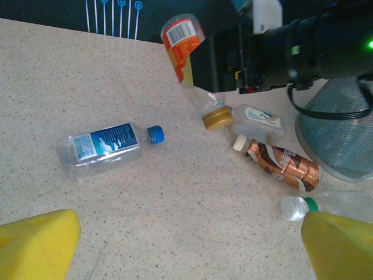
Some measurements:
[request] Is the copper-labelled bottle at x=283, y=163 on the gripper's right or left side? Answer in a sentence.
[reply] From the hand's current position, the copper-labelled bottle at x=283, y=163 is to the right.
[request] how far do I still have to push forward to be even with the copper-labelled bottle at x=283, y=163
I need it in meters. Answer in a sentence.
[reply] Along where the gripper points, the separation between its tips and the copper-labelled bottle at x=283, y=163 is 0.281 m.
